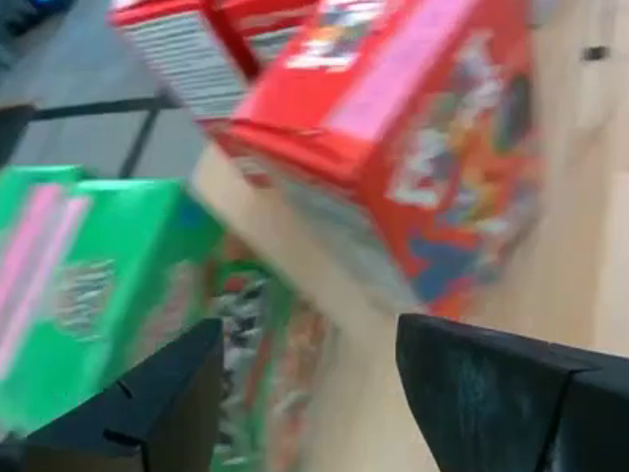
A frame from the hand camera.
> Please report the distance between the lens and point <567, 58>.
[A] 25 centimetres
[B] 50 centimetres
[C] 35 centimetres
A
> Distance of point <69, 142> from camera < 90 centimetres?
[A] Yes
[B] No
B
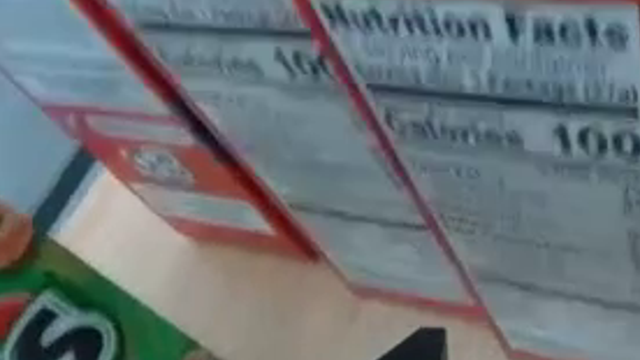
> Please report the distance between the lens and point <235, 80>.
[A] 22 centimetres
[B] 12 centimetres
B
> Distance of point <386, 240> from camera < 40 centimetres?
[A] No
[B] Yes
B
